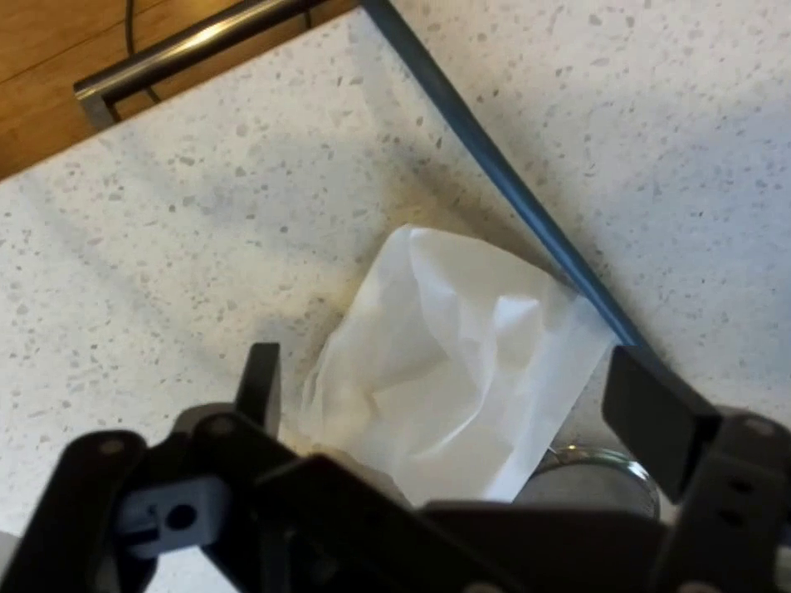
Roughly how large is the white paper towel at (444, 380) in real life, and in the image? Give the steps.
True size ≈ 10.5 cm
Edge pixels: (388, 474), (518, 259)
Size in the image = √((518 − 388)² + (474 − 259)²) = 251 px
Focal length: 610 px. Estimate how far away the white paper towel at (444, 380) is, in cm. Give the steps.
Distance = focal length × true size ÷ size in the image = 610 × 10.5 ÷ 251 = 25.5 cm
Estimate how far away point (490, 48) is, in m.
0.227
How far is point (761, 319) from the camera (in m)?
0.286
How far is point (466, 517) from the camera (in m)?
0.094
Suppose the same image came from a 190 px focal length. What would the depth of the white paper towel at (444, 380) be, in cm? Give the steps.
Distance = focal length × true size ÷ size in the image = 190 × 10.5 ÷ 251 = 7.9 cm
